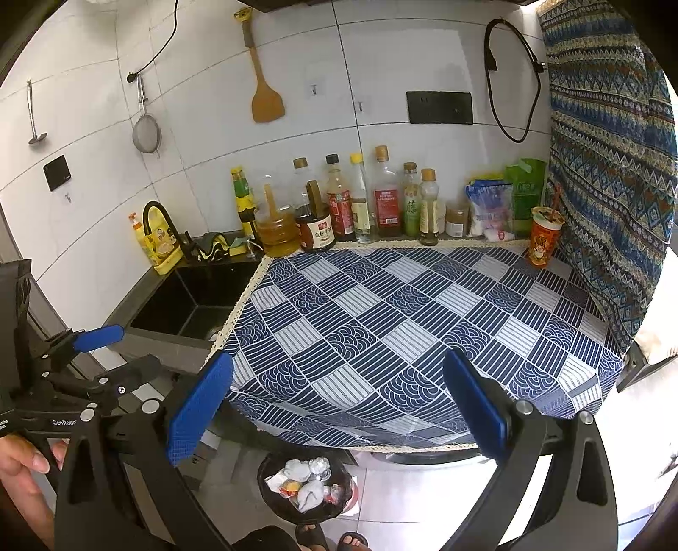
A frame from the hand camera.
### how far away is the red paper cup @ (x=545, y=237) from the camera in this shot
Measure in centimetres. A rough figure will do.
45 centimeters

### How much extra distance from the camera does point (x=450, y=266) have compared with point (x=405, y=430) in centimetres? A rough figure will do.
16 centimeters

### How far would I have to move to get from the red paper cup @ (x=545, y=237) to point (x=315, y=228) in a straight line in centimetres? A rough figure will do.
58 centimeters

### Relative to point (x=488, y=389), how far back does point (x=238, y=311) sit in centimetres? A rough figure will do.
49 centimeters

